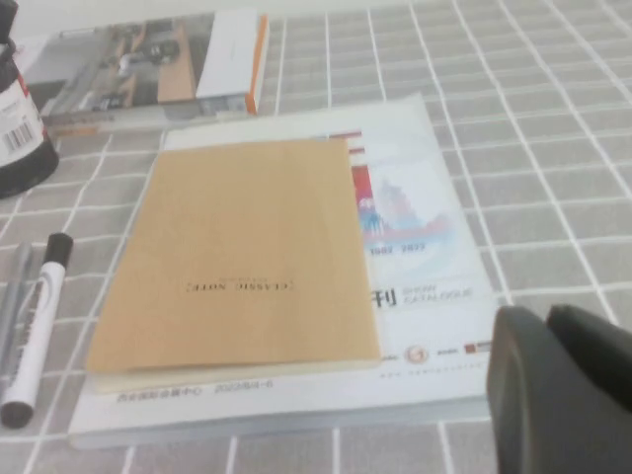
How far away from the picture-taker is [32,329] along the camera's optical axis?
0.335 meters

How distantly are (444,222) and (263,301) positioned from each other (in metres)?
0.132

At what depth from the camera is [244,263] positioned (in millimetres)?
348

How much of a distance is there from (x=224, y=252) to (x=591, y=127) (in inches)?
12.19

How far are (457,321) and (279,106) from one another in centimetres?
30.3

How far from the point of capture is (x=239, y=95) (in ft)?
1.711

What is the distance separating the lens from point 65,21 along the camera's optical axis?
2.400ft

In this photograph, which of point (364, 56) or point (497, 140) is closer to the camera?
point (497, 140)

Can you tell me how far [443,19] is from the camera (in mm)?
667

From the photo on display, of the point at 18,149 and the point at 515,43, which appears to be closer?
the point at 18,149

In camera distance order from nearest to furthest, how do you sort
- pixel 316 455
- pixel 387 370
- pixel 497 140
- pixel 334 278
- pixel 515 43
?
pixel 316 455 → pixel 387 370 → pixel 334 278 → pixel 497 140 → pixel 515 43

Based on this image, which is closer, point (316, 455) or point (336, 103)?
point (316, 455)

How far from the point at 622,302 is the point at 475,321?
8.7cm

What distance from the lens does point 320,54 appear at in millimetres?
626

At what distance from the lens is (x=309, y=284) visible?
33.3 centimetres

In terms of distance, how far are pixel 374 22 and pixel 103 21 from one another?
0.328m

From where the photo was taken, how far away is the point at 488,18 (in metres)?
0.658

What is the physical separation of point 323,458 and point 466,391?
74 mm

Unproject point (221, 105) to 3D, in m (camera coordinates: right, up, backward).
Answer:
(-0.076, 0.122, -0.525)

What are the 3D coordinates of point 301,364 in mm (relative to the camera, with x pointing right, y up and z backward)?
(-3, -60, -295)

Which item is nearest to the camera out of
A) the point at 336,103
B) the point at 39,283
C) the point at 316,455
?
the point at 316,455

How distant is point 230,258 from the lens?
35.2 centimetres

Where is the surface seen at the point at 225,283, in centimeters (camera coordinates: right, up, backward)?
(-4.6, -2.3, -33.5)
